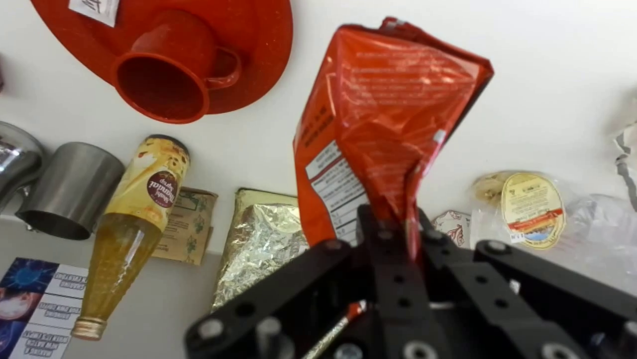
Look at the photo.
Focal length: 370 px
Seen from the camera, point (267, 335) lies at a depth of 87 mm.
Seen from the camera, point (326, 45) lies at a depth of 397 mm.
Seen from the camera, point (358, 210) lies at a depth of 149 mm.
